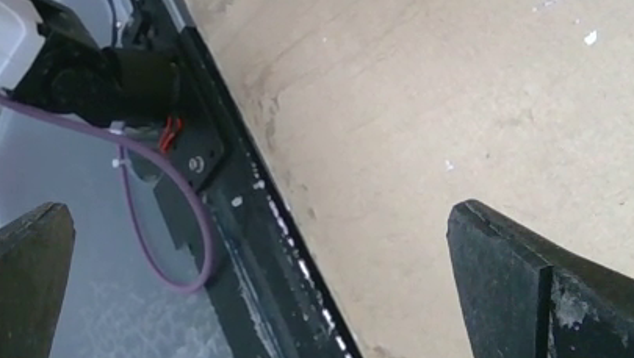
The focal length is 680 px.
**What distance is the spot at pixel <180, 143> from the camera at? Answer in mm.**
565 millimetres.

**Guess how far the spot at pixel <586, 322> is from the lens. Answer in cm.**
9.1 centimetres.

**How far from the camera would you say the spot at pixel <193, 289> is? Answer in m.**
0.563 metres.

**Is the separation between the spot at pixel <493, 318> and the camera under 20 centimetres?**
Yep.

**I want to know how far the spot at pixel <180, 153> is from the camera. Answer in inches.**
22.2 inches.

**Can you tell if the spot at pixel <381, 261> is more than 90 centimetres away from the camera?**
Nope.

